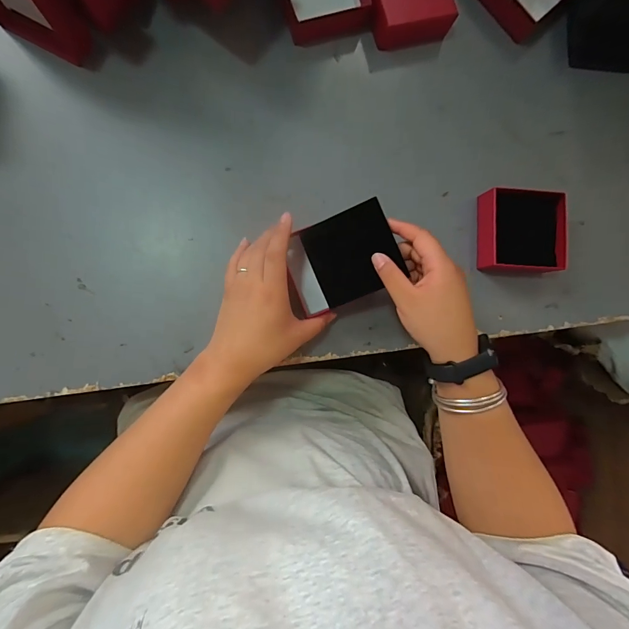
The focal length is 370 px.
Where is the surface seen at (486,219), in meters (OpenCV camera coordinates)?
(0.192, -0.108, 0.411)

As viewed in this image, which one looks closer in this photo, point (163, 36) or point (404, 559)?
point (404, 559)

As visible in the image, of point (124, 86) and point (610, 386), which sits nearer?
point (124, 86)

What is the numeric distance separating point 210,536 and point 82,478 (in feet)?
0.478

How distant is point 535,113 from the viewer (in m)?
0.452

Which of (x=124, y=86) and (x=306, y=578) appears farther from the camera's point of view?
(x=124, y=86)

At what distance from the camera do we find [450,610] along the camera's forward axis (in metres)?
0.212

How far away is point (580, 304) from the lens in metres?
0.448

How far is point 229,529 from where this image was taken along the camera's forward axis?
25.1 cm

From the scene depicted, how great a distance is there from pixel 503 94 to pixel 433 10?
133mm

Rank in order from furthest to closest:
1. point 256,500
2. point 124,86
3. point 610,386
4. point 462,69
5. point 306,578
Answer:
point 610,386 → point 462,69 → point 124,86 → point 256,500 → point 306,578

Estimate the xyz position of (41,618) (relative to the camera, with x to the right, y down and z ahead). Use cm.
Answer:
(-16.7, 18.5, 23.4)

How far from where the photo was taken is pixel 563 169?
0.465m

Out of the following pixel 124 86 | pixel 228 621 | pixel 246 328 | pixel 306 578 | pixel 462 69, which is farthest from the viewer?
pixel 462 69

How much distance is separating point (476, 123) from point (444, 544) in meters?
0.442

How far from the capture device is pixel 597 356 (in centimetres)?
67.8

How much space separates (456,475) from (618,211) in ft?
1.293

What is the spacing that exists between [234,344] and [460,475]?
0.235 metres

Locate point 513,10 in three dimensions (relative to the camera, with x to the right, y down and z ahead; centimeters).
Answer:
(23.3, -35.7, 41.5)

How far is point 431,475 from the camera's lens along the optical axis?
1.472 ft

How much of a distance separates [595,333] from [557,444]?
31.8cm

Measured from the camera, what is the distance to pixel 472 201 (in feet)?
1.411

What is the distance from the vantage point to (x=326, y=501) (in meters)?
0.274
